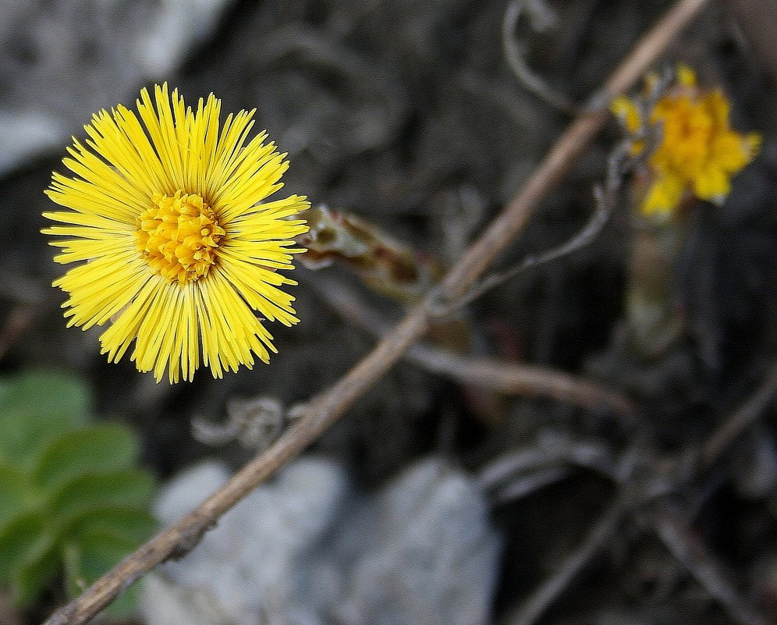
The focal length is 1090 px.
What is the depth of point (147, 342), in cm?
9.6
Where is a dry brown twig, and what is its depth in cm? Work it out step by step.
Location: (484, 367)
Edge pixels: (310, 285), (636, 418)
Size in pixels = sqrt((636 - 310)**2 + (418 - 285)**2) = 352 px
Physical size ~ 4.0 cm
Depth = focal length * physical size / size in pixels = 1090 * 4.0 / 352 = 12.4 cm
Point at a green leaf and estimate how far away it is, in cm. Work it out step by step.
Location: (86, 453)
Edge pixels: (33, 471), (134, 438)
Size in pixels = sqrt((134 - 33)**2 + (471 - 438)**2) = 106 px
Physical size ~ 1.2 cm
Depth = focal length * physical size / size in pixels = 1090 * 1.2 / 106 = 12.3 cm
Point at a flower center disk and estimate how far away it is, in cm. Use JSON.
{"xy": [179, 236], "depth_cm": 9.9}
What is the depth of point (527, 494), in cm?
13.0
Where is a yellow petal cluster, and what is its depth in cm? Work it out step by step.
Location: (176, 236)
Edge pixels: (141, 91), (216, 377)
Size in pixels = sqrt((216 - 141)**2 + (377 - 91)**2) = 296 px
Physical size ~ 2.6 cm
Depth = focal length * physical size / size in pixels = 1090 * 2.6 / 296 = 9.6 cm
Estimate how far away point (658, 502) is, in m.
0.121
